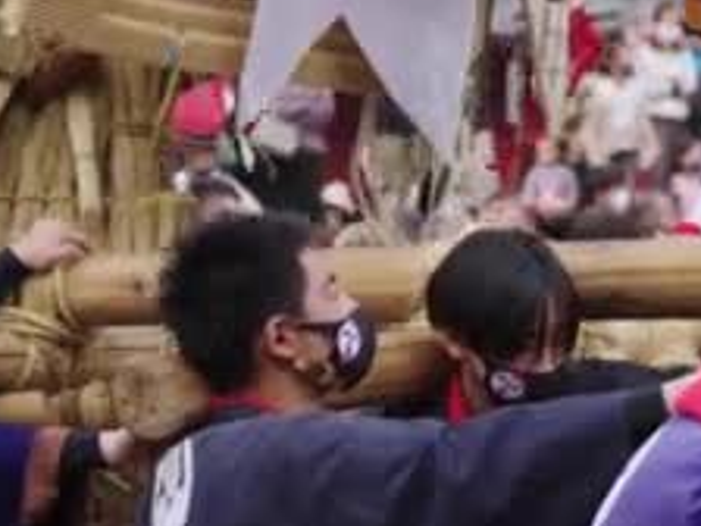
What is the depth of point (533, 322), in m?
3.418
